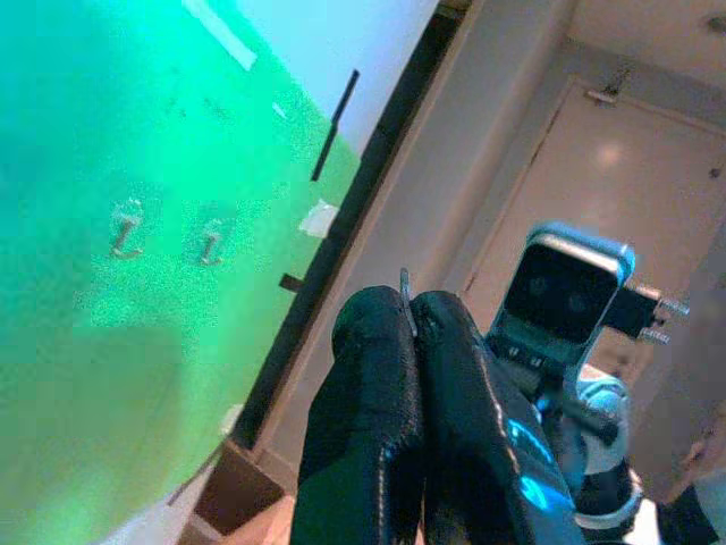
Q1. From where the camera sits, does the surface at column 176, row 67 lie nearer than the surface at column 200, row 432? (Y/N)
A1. Y

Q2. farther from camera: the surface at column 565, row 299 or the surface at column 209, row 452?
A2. the surface at column 209, row 452

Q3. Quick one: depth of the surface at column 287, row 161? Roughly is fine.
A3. ~46 centimeters

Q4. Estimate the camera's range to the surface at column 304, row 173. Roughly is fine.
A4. ~51 centimeters

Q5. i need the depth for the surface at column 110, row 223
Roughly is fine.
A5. ~28 centimeters

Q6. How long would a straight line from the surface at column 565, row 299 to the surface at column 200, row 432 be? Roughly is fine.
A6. ~49 centimeters

